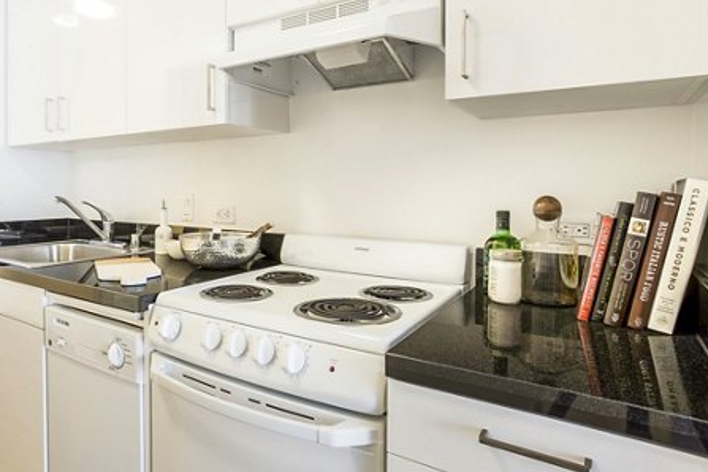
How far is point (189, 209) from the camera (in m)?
2.068
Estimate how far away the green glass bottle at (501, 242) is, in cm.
119.1
